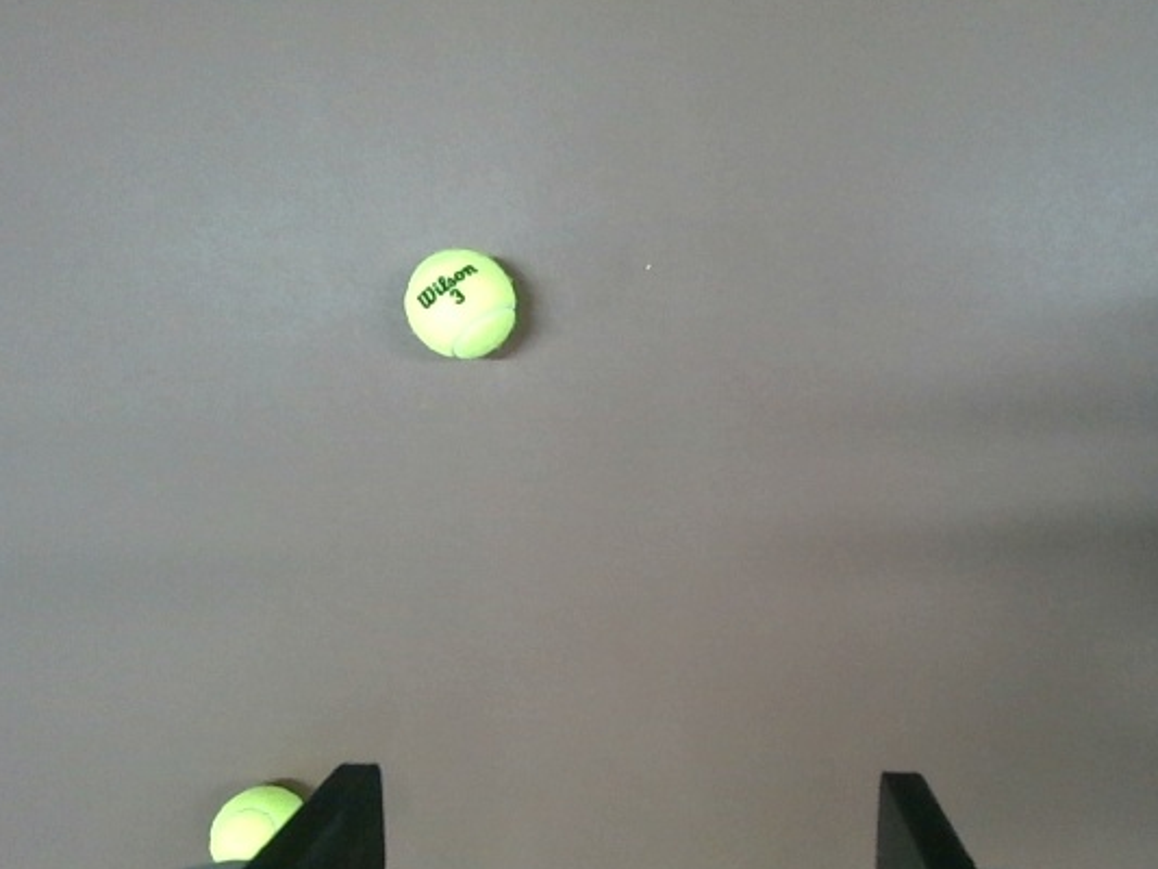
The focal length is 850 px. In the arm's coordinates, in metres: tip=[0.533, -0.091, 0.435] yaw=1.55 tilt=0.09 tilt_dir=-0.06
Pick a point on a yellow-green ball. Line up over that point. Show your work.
Yellow-green ball: pixel (457, 300)
Going straight down, the gripper lands at: (672, 480)
Error right in the image ~ -0.129 m
Error up in the image ~ 0.123 m
Image right, in the arm's axes = (cos(yaw), sin(yaw)) = (cos(1.55), sin(1.55)) = (0.021, 1.000)
Image up, in the arm's axes = (-sin(yaw), cos(yaw)) = (-1.000, 0.021)
Move = error right * image right + error up * image up = -0.129 * (0.021, 1.000) + 0.123 * (-1.000, 0.021) = (-0.126, -0.126) m
Goal = tip + move = (0.533, -0.091) + (-0.126, -0.126) = (0.407, -0.217) m
Length of the move = sqrt((-0.126)**2 + (-0.126)**2) = 0.178 m
Lined up to begin with (within 0.02 m)? 0.178 >= 0.02, so no
